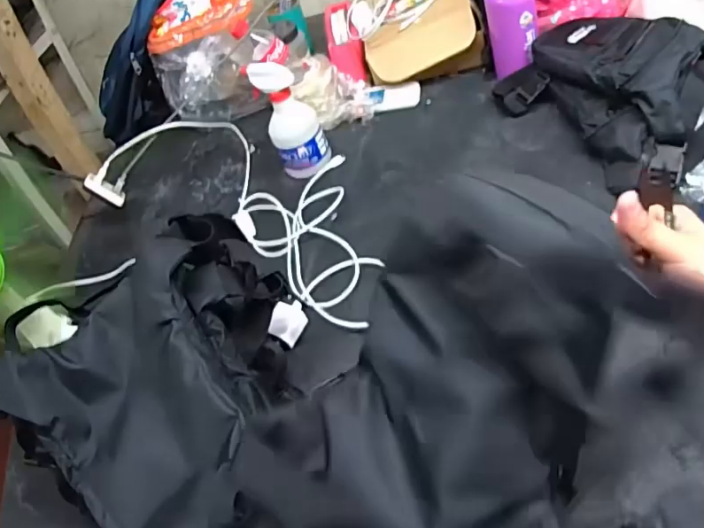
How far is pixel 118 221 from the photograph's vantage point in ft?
3.084

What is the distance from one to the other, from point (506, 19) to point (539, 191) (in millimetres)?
529

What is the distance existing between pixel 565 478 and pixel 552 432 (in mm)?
56

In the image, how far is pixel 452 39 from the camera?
0.821 metres

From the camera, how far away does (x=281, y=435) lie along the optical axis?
1.160 ft

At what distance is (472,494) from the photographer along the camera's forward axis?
1.040ft

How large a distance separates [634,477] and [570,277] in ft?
0.955

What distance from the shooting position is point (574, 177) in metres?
0.684

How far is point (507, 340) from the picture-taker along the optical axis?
301mm

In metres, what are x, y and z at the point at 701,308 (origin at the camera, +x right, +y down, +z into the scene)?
(0.181, 0.028, 0.243)

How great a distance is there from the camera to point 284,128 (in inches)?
31.64

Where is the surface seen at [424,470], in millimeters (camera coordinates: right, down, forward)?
(40, 131, 330)

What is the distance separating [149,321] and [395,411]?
0.761ft

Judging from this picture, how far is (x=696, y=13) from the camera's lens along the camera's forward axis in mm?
710

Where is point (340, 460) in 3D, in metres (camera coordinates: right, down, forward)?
(-0.014, 0.131, 0.353)

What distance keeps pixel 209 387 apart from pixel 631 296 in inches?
12.33

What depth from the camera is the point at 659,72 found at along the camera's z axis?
0.595m
